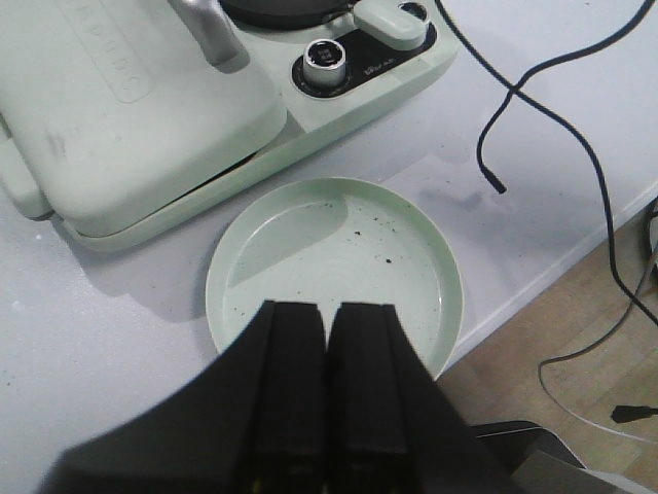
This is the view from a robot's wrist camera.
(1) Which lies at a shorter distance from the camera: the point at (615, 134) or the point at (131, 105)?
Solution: point at (131, 105)
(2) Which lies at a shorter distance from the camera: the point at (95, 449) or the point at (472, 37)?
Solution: point at (95, 449)
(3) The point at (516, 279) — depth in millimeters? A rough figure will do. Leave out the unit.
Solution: 394
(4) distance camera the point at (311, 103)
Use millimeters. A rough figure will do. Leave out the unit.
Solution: 388
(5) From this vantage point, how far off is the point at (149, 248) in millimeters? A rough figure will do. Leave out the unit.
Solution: 391
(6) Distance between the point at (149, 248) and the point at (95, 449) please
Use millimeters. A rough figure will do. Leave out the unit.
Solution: 345
